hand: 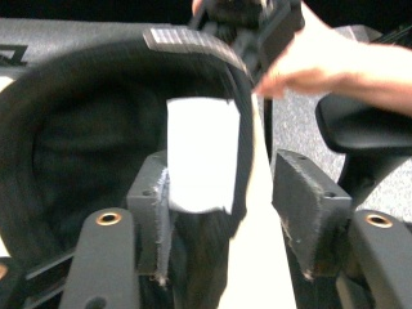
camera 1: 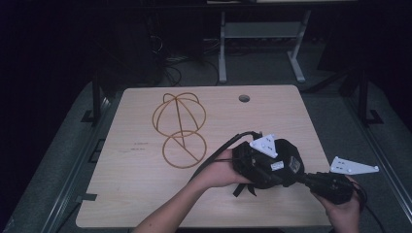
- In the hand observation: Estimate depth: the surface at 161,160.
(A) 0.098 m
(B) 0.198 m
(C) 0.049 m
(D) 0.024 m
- A
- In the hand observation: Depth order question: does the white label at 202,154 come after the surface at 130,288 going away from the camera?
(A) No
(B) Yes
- B
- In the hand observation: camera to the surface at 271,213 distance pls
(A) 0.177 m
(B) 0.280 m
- B
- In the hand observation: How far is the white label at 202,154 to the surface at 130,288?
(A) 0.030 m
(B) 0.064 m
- B
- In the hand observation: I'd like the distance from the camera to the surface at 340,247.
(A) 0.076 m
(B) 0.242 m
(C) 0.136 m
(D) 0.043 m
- A
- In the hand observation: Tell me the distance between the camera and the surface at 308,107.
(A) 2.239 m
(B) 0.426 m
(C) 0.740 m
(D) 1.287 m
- D
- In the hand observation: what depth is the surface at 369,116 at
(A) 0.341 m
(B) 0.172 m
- A
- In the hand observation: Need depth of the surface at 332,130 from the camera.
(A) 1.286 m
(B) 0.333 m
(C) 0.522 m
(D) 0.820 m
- B
